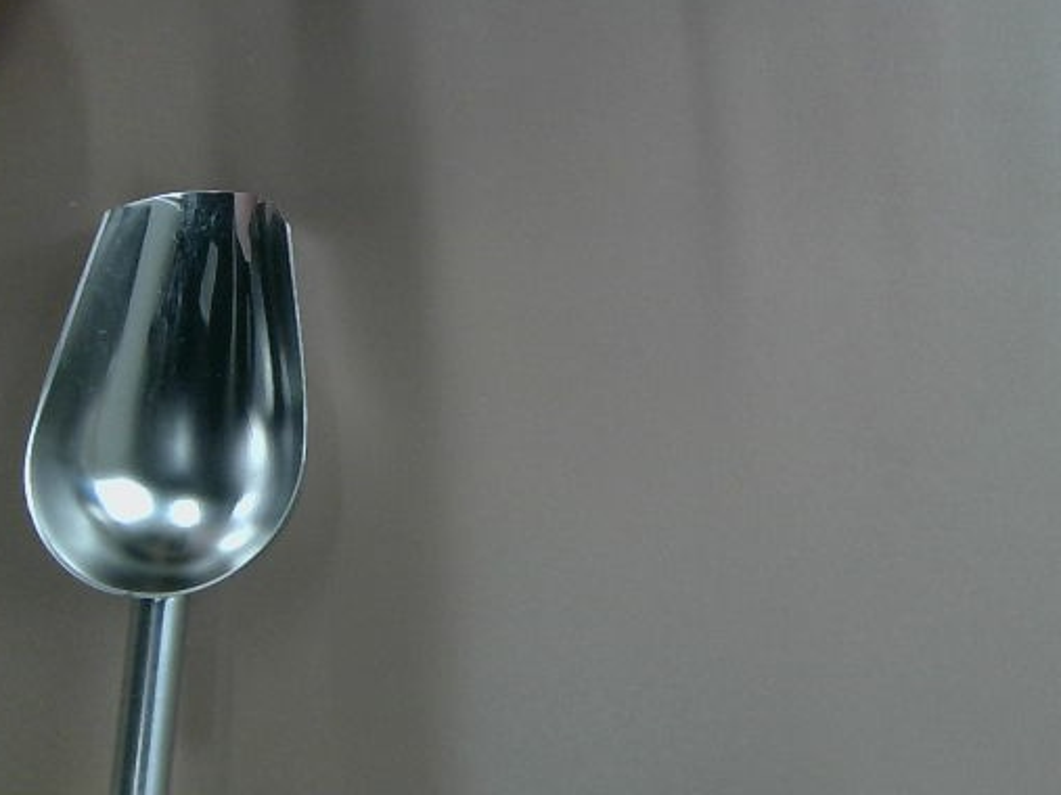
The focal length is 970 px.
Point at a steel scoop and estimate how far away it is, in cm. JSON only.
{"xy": [170, 419], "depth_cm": 34.0}
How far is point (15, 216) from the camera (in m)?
0.373
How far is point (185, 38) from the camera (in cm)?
37.4
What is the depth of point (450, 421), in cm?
37.4
